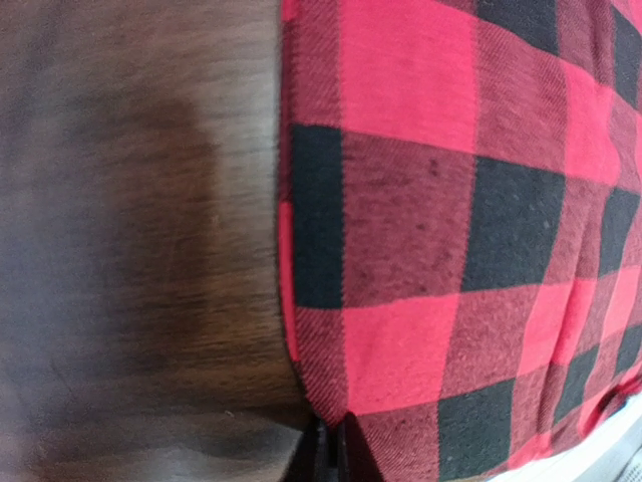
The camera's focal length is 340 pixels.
Query: Checking: how far is the spot at 364,374 from my camera right now? I need it in inches.
Result: 3.4 inches
Query: How much distance separates the camera from the spot at 590,328? I need it in inches.
Result: 4.9 inches
Query: Estimate how far the spot at 205,326 lies from the spot at 301,327 in the physical scene. I need it in inches.
Result: 0.9 inches
Query: Tell me how far into the scene the spot at 124,298 sits, measured from the camera. I need it in inches.
Result: 2.6 inches
Query: Next, the distance between the spot at 364,374 and the spot at 503,159. I need it in inches.
Result: 2.8 inches
